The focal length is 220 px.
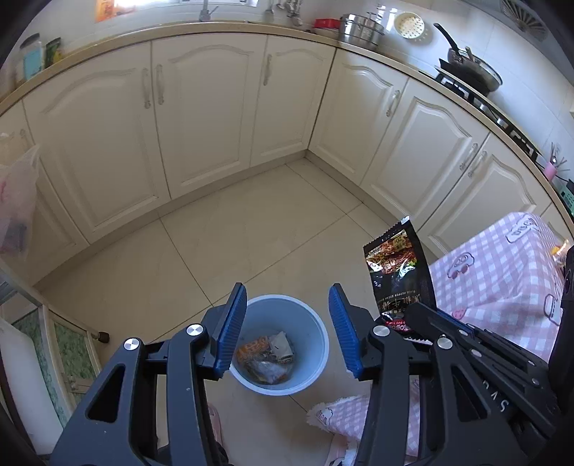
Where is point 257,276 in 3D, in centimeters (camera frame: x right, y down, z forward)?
(-11.2, 16.4, 83.0)

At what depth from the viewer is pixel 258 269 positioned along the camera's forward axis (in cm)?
85.0

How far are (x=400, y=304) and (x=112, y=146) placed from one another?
817mm

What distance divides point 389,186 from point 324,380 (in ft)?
3.04

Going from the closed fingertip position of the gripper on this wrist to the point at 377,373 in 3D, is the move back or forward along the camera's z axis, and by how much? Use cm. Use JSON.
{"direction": "back", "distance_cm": 6.8}

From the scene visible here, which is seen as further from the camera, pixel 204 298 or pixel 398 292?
pixel 204 298

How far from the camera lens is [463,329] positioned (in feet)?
0.30

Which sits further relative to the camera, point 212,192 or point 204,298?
point 212,192

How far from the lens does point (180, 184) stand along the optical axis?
2.796ft

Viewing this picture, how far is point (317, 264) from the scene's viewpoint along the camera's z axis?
91.4cm

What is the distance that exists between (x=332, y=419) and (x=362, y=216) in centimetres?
98.3

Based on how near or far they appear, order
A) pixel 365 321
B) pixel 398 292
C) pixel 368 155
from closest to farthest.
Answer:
pixel 365 321 < pixel 398 292 < pixel 368 155

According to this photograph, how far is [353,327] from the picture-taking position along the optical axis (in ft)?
0.27

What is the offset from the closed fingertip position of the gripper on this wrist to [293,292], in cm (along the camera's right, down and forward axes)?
(2.5, 18.7, 68.6)

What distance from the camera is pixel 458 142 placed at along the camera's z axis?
0.65 m

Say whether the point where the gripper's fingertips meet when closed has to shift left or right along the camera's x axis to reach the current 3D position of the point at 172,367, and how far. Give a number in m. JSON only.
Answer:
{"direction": "left", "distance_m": 0.037}

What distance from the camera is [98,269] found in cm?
68.0

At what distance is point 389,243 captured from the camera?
0.543ft

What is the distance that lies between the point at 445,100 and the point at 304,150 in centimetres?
89.1

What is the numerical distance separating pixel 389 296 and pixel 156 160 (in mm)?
836

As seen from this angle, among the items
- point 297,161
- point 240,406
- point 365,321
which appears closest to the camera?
point 365,321

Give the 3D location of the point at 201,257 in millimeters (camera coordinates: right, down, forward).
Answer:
(-337, 95, 830)

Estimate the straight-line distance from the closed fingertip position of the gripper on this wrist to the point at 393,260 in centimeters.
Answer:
8.9

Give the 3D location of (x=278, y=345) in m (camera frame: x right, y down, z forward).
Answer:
(-0.025, 0.350, 0.632)

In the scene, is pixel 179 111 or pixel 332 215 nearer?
pixel 179 111

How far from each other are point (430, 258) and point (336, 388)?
0.82m

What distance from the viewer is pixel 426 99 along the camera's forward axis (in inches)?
25.83
